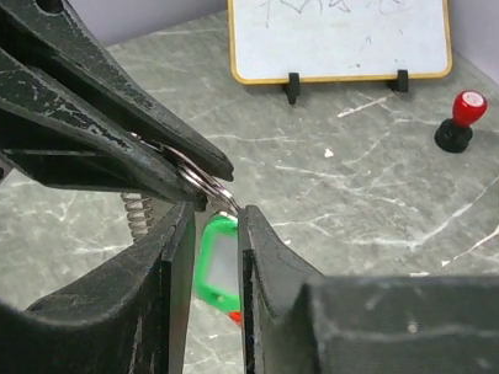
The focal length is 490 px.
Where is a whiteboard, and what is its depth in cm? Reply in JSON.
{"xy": [330, 4], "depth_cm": 65.0}
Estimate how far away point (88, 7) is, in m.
0.686
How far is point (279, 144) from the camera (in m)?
0.604
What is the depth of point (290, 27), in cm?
64.4
